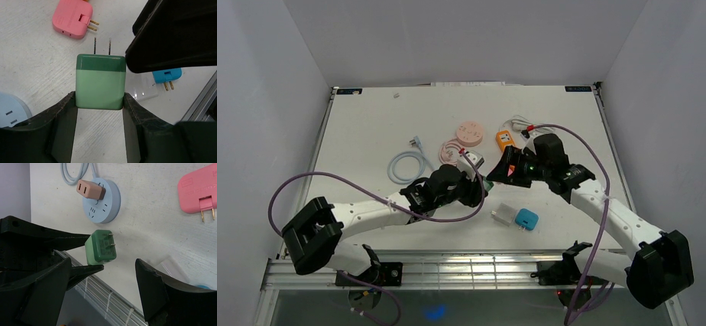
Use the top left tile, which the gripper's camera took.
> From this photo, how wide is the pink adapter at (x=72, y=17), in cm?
5.8 cm
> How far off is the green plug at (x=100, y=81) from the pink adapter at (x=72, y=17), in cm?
17.4 cm
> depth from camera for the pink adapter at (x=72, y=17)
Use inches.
10.2 in
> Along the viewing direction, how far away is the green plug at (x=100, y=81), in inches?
5.0 in
